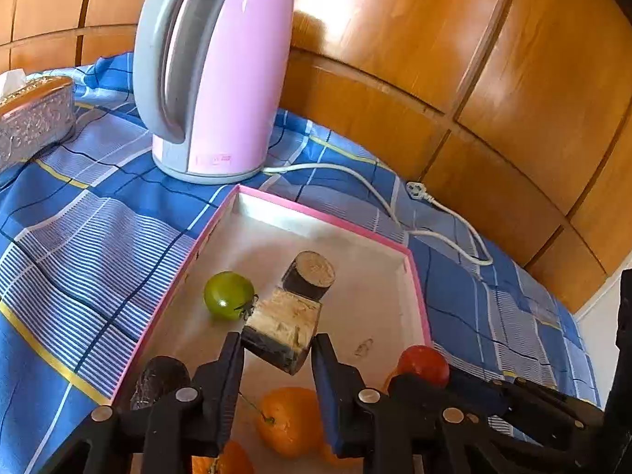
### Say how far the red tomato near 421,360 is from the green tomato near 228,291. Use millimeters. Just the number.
117

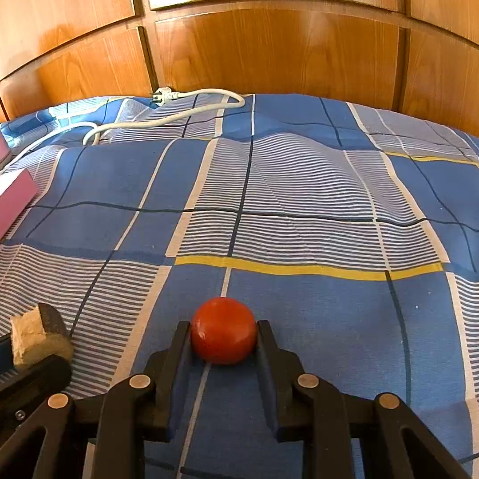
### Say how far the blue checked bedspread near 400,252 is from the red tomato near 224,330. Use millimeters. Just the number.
119

